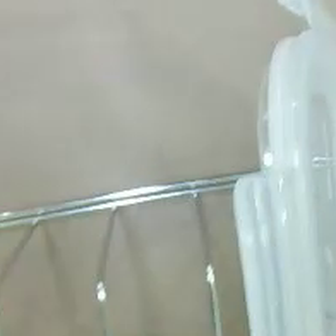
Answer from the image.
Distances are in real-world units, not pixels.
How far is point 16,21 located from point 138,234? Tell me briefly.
~117 mm
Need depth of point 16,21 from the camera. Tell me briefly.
I'd estimate 285 mm.
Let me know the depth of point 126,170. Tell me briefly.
That's 291 mm.
